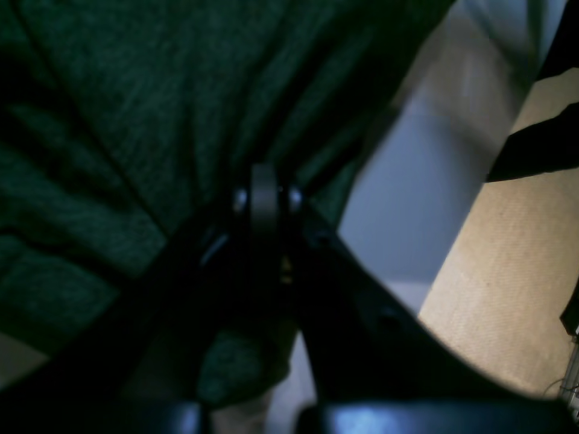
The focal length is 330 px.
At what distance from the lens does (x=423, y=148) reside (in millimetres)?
168

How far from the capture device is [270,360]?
122mm

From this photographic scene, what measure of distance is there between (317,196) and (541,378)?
64.92 inches

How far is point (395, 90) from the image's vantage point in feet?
0.522

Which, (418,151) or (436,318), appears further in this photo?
(436,318)

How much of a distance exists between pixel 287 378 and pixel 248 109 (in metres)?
0.108

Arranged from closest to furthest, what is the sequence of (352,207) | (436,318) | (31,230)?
(31,230) → (352,207) → (436,318)

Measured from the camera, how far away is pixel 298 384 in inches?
5.22

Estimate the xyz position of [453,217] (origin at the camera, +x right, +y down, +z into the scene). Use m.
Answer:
(0.083, 0.000, 0.174)

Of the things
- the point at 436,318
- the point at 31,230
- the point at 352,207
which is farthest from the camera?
the point at 436,318

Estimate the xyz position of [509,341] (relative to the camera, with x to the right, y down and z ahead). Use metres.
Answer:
(0.806, 0.460, 1.260)

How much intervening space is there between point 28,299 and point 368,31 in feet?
0.554

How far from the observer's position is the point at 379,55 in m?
0.148

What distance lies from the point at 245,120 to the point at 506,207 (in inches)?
55.23

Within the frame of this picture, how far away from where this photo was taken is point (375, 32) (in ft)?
0.484

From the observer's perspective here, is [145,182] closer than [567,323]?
Yes

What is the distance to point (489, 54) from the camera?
0.606 feet

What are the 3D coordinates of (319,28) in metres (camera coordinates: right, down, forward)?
(0.012, -0.078, 0.137)

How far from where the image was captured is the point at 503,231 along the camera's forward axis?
126.1cm

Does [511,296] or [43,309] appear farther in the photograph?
[511,296]

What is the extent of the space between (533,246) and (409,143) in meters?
1.448

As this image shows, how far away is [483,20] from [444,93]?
2.00 inches

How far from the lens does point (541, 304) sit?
1323 mm
